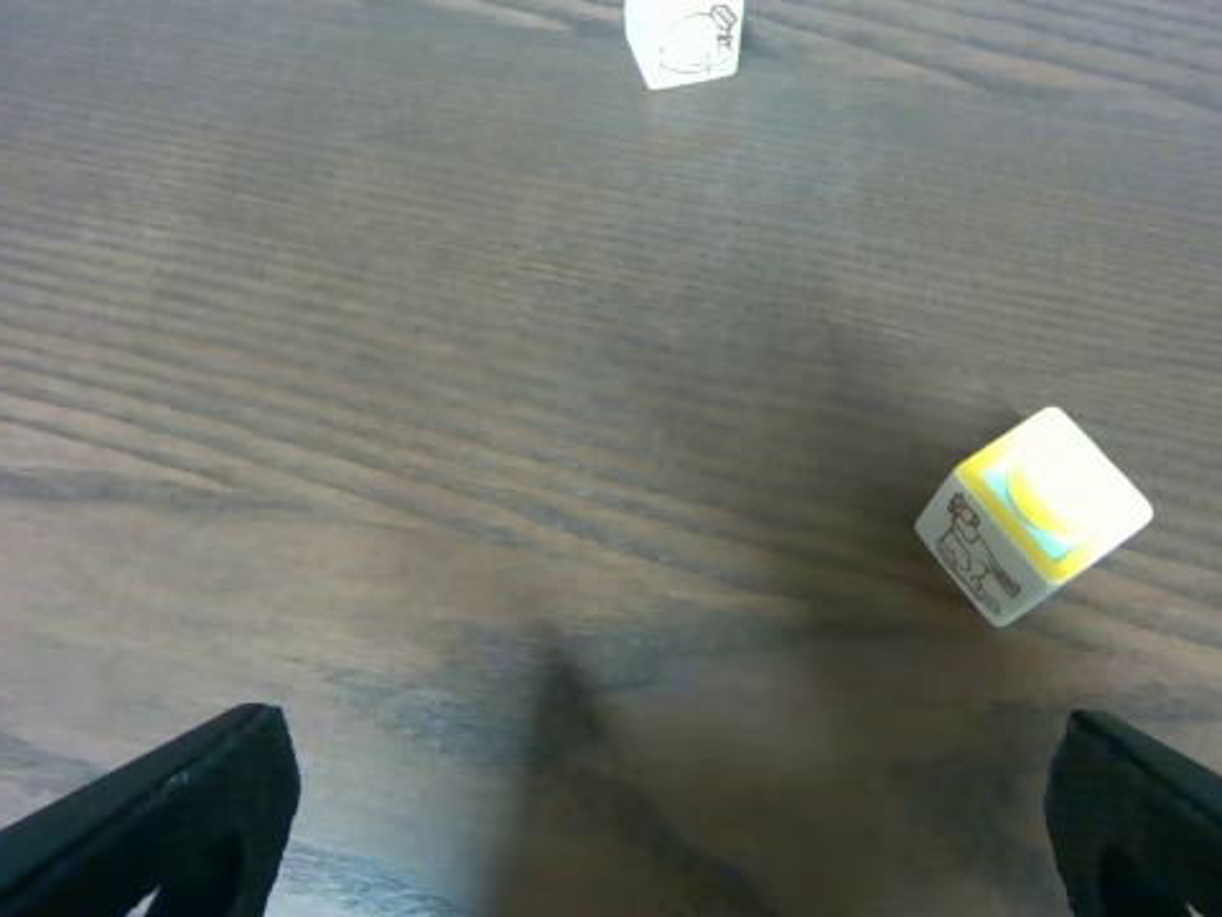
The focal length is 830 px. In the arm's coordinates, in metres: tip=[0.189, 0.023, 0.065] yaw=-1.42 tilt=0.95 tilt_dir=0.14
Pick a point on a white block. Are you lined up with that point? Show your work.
White block: pixel (1034, 508)
Spot straight below the gripper: (650, 817)
Gap right in the image: about 0.075 m
Gap up in the image: about 0.054 m
Image right, in the arm's axes = (cos(yaw), sin(yaw)) = (cos(-1.42), sin(-1.42)) = (0.150, -0.989)
Image up, in the arm's axes = (-sin(yaw), cos(yaw)) = (0.989, 0.150)
Move = gap right * image right + gap up * image up = 0.075 * (0.150, -0.989) + 0.054 * (0.989, 0.150) = (0.065, -0.066) m
Target = tip + move = (0.189, 0.023) + (0.065, -0.066) = (0.254, -0.043) m
Distance to move = sqrt(0.065^2 + (-0.066)^2) = 0.093 m
Lined up (within 0.02 m)? 0.093 >= 0.02, so no
